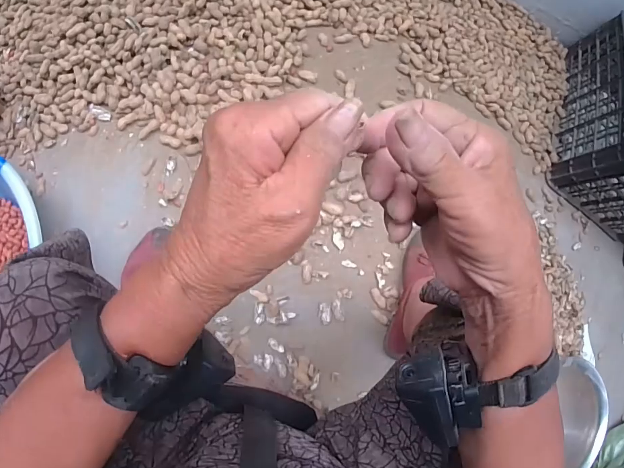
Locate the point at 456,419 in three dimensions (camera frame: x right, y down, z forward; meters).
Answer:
(0.085, 0.106, 0.213)

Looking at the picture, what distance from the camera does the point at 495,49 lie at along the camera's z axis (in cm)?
79.6

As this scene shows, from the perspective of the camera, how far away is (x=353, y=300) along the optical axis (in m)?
0.681

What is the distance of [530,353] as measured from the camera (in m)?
0.202

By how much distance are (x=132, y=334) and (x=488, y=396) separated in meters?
0.198

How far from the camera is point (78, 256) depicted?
0.371 metres

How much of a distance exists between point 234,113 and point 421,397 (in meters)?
0.177

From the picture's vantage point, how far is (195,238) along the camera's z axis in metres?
0.169

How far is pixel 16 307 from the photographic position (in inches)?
7.62

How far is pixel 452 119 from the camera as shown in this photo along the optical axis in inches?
7.89

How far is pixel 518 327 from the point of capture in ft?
0.647

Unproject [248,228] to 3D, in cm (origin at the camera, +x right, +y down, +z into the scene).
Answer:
(-2.5, -0.2, 16.3)

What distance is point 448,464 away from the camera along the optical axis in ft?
0.914

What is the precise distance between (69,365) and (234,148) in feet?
0.426

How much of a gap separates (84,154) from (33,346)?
507 millimetres

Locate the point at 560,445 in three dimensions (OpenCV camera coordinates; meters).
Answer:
(0.181, 0.145, 0.227)
